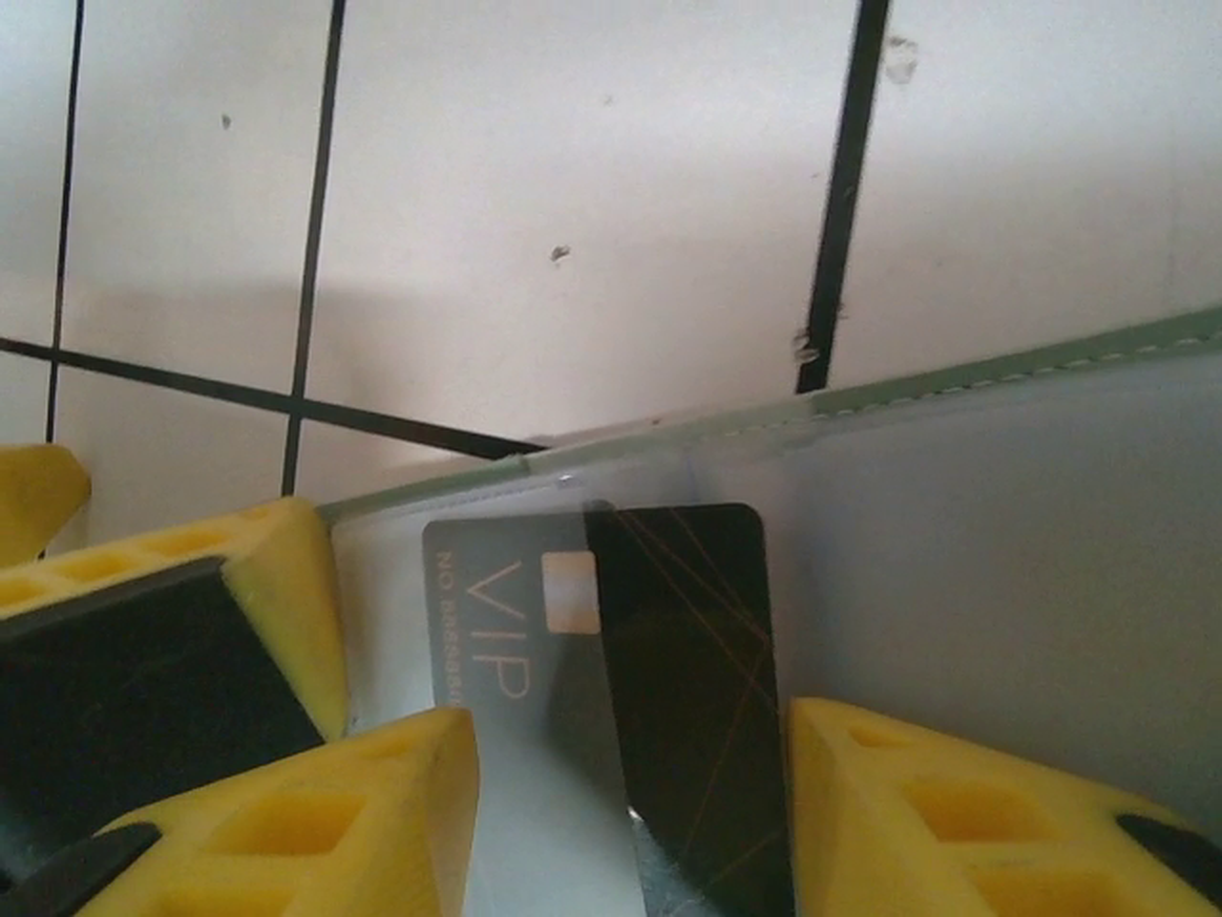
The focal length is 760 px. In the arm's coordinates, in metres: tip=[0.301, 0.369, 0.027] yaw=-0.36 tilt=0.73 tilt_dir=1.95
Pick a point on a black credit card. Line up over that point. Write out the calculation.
Black credit card: pixel (678, 650)
Going straight down, the gripper lands at: (662, 725)
Gap right in the picture ≈ 0.003 m
Gap up in the picture ≈ 0.011 m
Picture right, in the arm's axes = (cos(yaw), sin(yaw)) = (cos(-0.36), sin(-0.36)) = (0.936, -0.352)
Picture up, in the arm's axes = (-sin(yaw), cos(yaw)) = (0.352, 0.936)
Move = gap right × picture right + gap up × picture up = 0.003 × (0.936, -0.352) + 0.011 × (0.352, 0.936) = (0.007, 0.009) m
Goal = tip + move = (0.301, 0.369) + (0.007, 0.009) = (0.308, 0.378) m
Length of the move = √(0.007² + 0.009²) = 0.011 m
Lined up before moving (within 0.02 m)? 0.011 < 0.02, so yes
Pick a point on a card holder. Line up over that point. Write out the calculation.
Card holder: pixel (993, 516)
Going straight down, the gripper lands at: (662, 725)
Gap right in the picture ≈ 0.041 m
Gap up in the picture ≈ 0.027 m
Picture right, in the arm's axes = (cos(yaw), sin(yaw)) = (cos(-0.36), sin(-0.36)) = (0.936, -0.352)
Picture up, in the arm's axes = (-sin(yaw), cos(yaw)) = (0.352, 0.936)
Move = gap right × picture right + gap up × picture up = 0.041 × (0.936, -0.352) + 0.027 × (0.352, 0.936) = (0.048, 0.011) m
Goal = tip + move = (0.301, 0.369) + (0.048, 0.011) = (0.349, 0.380) m
Length of the move = √(0.048² + 0.011²) = 0.049 m
Lined up before moving (within 0.02 m)? 0.049 ≥ 0.02, so no
